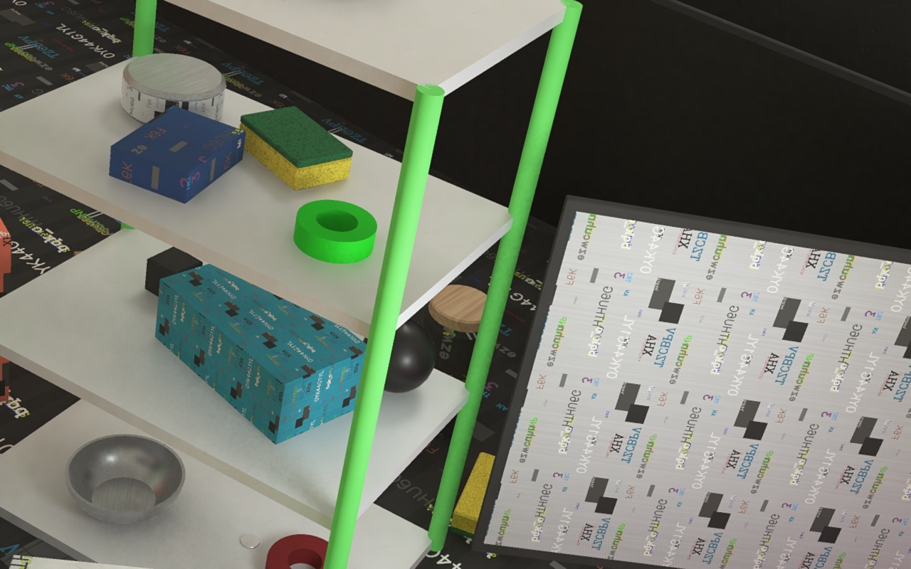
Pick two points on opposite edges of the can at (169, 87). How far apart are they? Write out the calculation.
Actual size ≈ 8.5 cm
Edges: (122, 90), (225, 85)
Size in pixels = √((225 - 122)² + (90 - 85)²) = 103 px
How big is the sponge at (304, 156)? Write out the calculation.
Actual size ≈ 9.3 cm
Edges: (250, 114), (337, 181)
Size in pixels = √((337 - 250)² + (181 - 114)²) = 110 px
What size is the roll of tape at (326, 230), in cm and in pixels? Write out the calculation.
Actual size ≈ 5.9 cm
Edges: (295, 224), (374, 239)
Size in pixels = √((374 - 295)² + (239 - 224)²) = 80 px
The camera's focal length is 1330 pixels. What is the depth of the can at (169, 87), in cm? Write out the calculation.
Distance = focal length × actual size / size in pixels = 1330 × 8.5 / 103 = 109.8 cm
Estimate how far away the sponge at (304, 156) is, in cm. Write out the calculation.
Distance = focal length × actual size / size in pixels = 1330 × 9.3 / 110 = 112.4 cm
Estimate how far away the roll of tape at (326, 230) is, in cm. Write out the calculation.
Distance = focal length × actual size / size in pixels = 1330 × 5.9 / 80 = 98.1 cm
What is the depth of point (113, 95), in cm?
113.4
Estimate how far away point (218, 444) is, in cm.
106.6
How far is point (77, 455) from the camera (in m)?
1.243
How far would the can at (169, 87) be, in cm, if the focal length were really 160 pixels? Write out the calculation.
Distance = focal length × actual size / size in pixels = 160 × 8.5 / 103 = 13.2 cm
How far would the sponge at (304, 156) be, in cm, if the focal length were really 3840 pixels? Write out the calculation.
Distance = focal length × actual size / size in pixels = 3840 × 9.3 / 110 = 324.7 cm
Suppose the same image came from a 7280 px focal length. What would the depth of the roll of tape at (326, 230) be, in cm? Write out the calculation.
Distance = focal length × actual size / size in pixels = 7280 × 5.9 / 80 = 536.9 cm
